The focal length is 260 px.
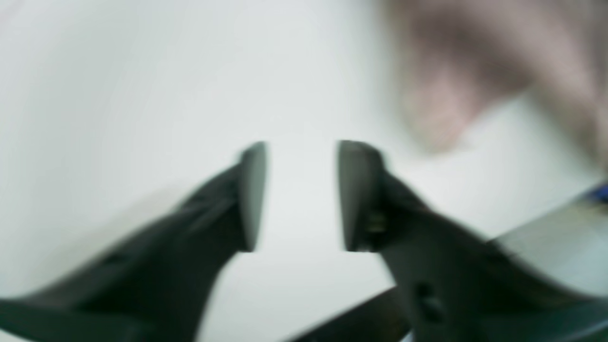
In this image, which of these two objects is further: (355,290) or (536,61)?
(355,290)

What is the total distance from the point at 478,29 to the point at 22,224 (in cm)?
36.4

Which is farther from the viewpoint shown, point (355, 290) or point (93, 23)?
point (355, 290)

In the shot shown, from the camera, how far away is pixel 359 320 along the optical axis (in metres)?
0.231

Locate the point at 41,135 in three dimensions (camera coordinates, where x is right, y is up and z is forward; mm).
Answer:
(-194, 28, 184)

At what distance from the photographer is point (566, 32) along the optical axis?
0.503ft

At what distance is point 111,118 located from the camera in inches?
7.04

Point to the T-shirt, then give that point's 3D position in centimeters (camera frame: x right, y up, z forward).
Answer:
(475,71), at (10.5, 6.5, 16.1)

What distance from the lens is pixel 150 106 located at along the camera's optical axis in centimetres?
17.5

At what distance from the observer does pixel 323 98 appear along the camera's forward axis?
0.557 feet

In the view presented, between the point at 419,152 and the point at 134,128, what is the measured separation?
0.657ft

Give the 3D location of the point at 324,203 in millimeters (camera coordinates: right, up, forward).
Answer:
(12, -22, 194)

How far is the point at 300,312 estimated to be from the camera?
0.228 m

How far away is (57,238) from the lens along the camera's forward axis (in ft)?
0.688

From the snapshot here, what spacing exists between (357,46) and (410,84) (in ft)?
0.136

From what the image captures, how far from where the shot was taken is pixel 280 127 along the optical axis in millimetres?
177

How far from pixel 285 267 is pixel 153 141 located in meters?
0.139
